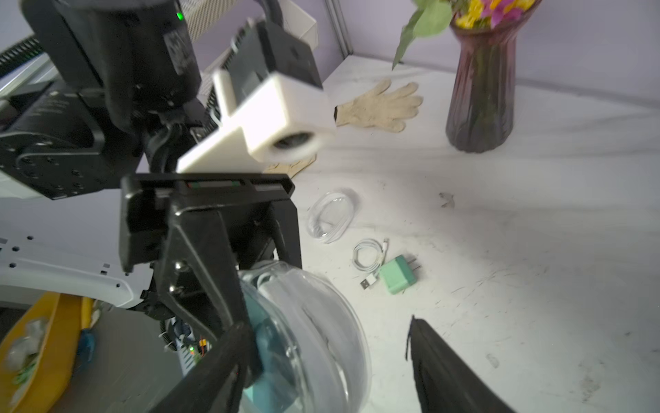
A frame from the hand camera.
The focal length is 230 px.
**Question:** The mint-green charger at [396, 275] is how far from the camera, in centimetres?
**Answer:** about 35.6 centimetres

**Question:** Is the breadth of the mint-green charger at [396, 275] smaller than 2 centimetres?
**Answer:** no

